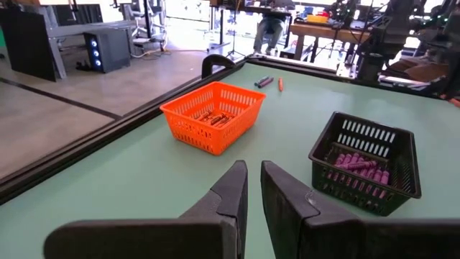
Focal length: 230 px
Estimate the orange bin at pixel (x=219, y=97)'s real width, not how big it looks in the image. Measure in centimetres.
Just about 17.1 cm.

